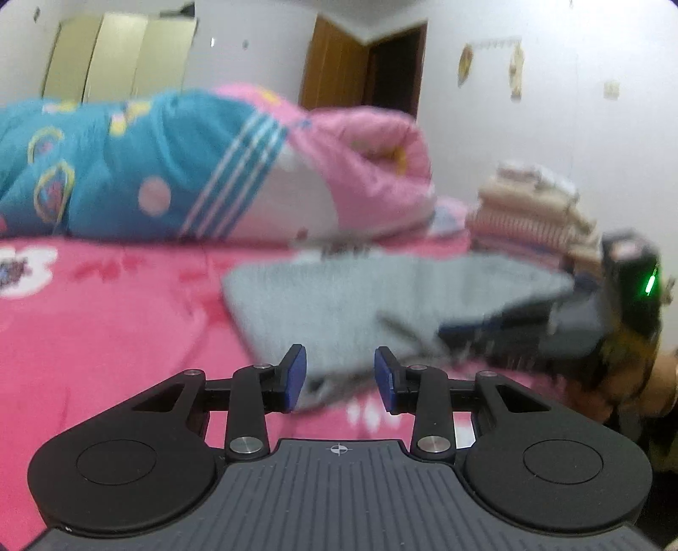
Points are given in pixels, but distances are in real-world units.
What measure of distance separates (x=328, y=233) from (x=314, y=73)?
91.50 inches

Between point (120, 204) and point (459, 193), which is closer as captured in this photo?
point (120, 204)

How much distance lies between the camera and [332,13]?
2.28 m

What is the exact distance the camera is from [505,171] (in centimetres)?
66.2

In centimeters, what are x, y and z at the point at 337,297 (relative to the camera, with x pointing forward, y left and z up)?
(33.0, 0.3, -1.9)

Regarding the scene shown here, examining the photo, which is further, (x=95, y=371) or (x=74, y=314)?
(x=74, y=314)

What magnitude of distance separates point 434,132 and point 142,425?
7.827 ft

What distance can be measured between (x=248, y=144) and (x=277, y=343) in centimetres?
36.2

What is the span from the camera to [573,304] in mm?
223

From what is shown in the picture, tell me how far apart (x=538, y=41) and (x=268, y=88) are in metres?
2.15

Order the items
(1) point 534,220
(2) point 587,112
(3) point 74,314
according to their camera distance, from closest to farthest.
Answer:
(3) point 74,314
(1) point 534,220
(2) point 587,112

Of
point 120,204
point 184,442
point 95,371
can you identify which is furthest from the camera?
point 120,204

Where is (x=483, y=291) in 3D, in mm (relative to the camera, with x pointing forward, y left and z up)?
(401, -193, -17)

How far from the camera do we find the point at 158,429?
0.190 feet

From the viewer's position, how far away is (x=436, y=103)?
2.00m

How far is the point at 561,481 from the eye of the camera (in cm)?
4.0

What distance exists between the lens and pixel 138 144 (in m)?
0.41

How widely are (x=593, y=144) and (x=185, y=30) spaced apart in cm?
262.1

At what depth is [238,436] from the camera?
0.202 ft

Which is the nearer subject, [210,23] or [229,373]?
[229,373]

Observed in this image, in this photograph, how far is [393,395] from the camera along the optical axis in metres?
0.10

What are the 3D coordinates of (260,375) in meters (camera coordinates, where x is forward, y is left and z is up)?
(0.097, 0.026, -0.031)

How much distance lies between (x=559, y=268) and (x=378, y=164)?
1.707 ft
